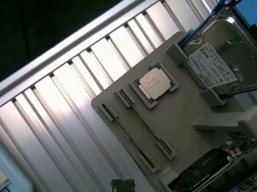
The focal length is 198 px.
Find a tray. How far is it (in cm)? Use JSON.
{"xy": [187, 112], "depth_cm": 34.3}
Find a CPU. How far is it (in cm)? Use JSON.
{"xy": [154, 83], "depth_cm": 32.8}
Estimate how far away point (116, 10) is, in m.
0.347
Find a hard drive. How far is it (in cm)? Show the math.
Pixel: (217, 55)
Edge pixels: (201, 28), (248, 91)
Span in pixels = sqrt((248 - 201)^2 + (91 - 28)^2) = 79 px
Real span ≈ 10.0 cm
Depth = focal length * real span / span in pixels = 198 * 10.0 / 79 = 25.1 cm
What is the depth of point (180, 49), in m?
0.304
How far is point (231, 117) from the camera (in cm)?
25.5
